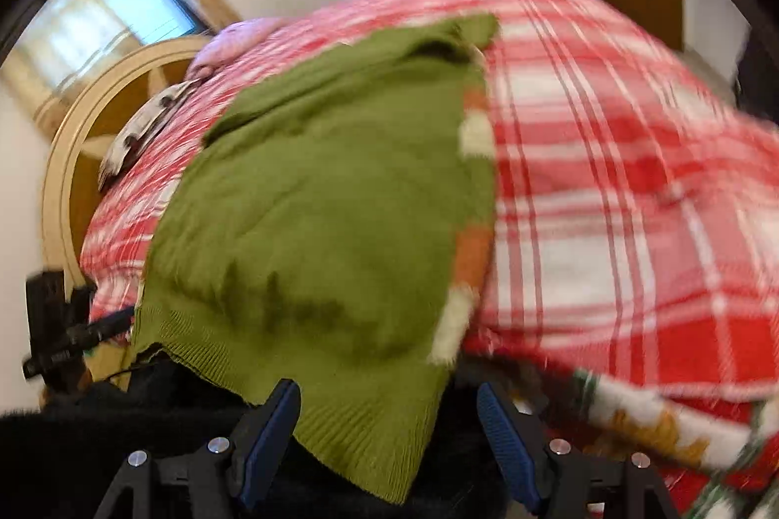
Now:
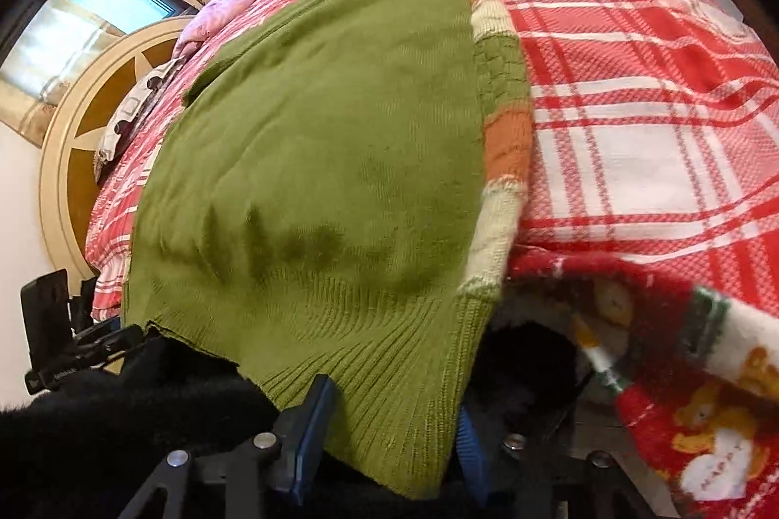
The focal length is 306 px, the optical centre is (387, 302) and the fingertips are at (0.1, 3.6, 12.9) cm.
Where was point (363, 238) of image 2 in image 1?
[359, 311]
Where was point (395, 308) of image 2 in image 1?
[379, 365]
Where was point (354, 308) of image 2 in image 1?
[348, 363]
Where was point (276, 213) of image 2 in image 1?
[290, 279]
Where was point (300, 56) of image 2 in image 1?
[316, 132]
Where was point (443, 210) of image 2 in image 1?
[420, 298]
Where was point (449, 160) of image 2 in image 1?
[427, 261]
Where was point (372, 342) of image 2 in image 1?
[361, 388]
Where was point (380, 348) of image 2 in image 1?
[367, 392]
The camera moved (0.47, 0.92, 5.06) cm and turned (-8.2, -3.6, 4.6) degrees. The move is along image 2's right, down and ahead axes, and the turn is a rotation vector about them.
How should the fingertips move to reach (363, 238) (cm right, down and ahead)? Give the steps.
Same point in image 1: (359, 311)
Lens distortion: small
Without the rotation = (359, 311) rotated by (8.2, 3.6, -4.6) degrees = (377, 269)
Shift in y = 269 - 238 = 31 px
Pixels from centre = 269 - 302 = -33 px
Depth = (focal length · move down - pixels from centre · move ahead) / shift = (306 · 0.92 - (-33) · 5.06) / 31 = (281.52 - (-166.98)) / 31 = 448.5 / 31 = 14.5 cm
Right of the camera = (x - centre x) · depth / focal length = (363 - 387) · 14.5 / 306 = -1.1 cm
Down from the camera = (y - centre y) · depth / focal length = (238 - 302) · 14.5 / 306 = -3.0 cm
Offset = (right, down, depth) - fingertips = (-1.1, -3.0, 14.5) - (0.1, 3.6, 12.9) = (-1.2, -6.6, 1.6) cm
Would closing now pinch that exact spot? no
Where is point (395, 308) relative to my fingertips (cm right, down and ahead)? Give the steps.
Same point in image 1: (379, 365)
Lens distortion: too large to triangulate
Depth ≈ 13.1 cm
Right of the camera = (x - centre x) · depth / focal length = (395 - 387) · 13.1 / 306 = 0.3 cm
Down from the camera = (y - centre y) · depth / focal length = (308 - 302) · 13.1 / 306 = 0.3 cm
Offset = (right, down, depth) - fingertips = (0.3, 0.3, 13.1) - (0.1, 3.6, 12.9) = (0.2, -3.3, 0.2) cm
Would closing now pinch that exact spot? no
